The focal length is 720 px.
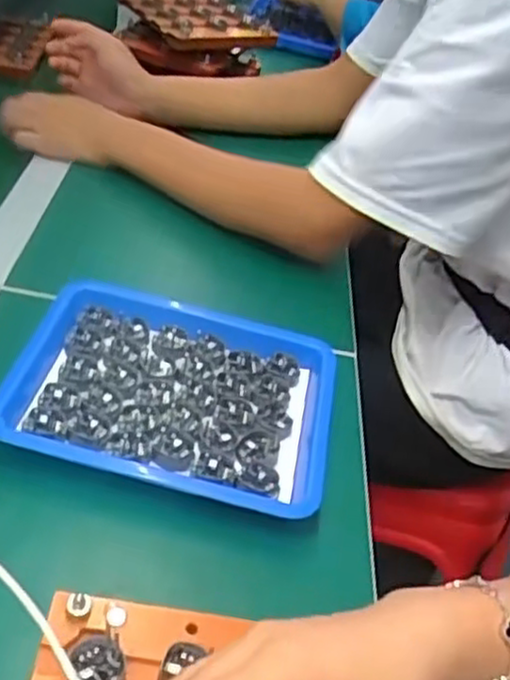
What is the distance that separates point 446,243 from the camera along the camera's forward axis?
62.9 cm

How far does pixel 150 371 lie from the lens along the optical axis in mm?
520

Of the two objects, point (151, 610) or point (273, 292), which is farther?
point (273, 292)

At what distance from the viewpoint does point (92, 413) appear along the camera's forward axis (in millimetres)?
482

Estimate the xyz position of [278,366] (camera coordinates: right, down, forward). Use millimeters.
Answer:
(17, 20, 550)

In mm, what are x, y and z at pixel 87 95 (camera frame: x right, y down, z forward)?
(-183, -268, 775)

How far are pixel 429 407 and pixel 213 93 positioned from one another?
0.43m

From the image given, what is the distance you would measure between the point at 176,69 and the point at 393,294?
38.7 centimetres

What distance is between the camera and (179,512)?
448mm

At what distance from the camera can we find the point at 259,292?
0.71 metres

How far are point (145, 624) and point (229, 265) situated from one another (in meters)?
0.40

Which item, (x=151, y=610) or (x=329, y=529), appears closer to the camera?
(x=151, y=610)

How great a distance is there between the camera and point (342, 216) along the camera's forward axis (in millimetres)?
634

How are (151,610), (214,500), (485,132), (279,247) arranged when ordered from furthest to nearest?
(279,247)
(485,132)
(214,500)
(151,610)

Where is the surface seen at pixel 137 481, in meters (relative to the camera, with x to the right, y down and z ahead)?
(-0.072, 0.086, 0.439)

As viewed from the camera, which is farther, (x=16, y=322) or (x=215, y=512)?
(x=16, y=322)

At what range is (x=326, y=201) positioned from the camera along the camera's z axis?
630 mm

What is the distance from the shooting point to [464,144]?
22.48 inches

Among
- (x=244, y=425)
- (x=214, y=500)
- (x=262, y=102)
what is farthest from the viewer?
(x=262, y=102)

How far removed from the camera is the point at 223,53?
87.6 cm

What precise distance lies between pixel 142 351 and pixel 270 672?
30.8cm

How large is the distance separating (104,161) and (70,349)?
0.892 ft

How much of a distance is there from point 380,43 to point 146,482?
0.62 meters
